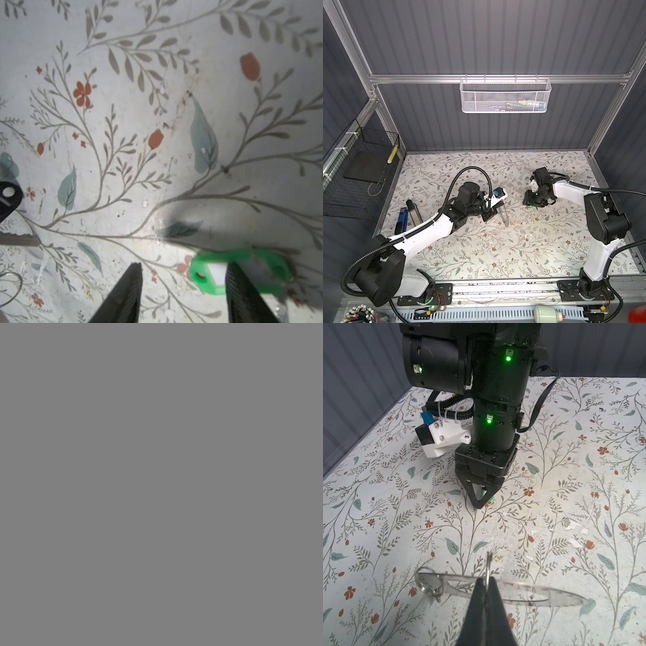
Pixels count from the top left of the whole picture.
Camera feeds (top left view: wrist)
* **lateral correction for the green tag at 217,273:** Right: 18 mm
